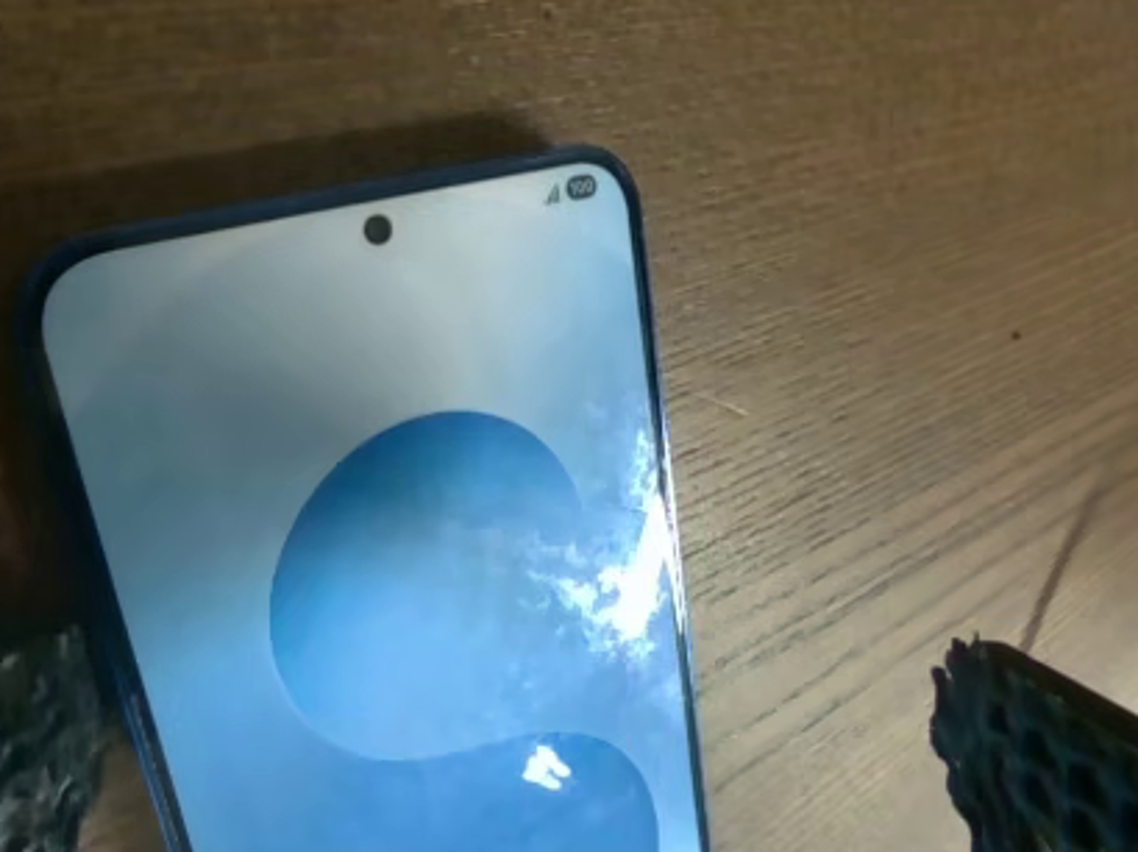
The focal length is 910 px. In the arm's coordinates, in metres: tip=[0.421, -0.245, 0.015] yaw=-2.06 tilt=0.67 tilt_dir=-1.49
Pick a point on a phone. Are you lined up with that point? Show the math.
Phone: pixel (343, 366)
Spot straight below the gripper: (460, 632)
Error right in the picture ≈ -0.014 m
Error up in the picture ≈ 0.033 m
Picture right, in the arm's axes = (cos(yaw), sin(yaw)) = (cos(-2.06), sin(-2.06)) = (-0.470, -0.883)
Picture up, in the arm's axes = (-sin(yaw), cos(yaw)) = (0.883, -0.470)
Move = error right × picture right + error up × picture up = -0.014 × (-0.470, -0.883) + 0.033 × (0.883, -0.470) = (0.036, -0.003) m
Goal = tip + move = (0.421, -0.245) + (0.036, -0.003) = (0.457, -0.248) m
Length of the move = √(0.036² + (-0.003)²) = 0.036 m
Lined up (within 0.02 m)? 0.036 ≥ 0.02, so no
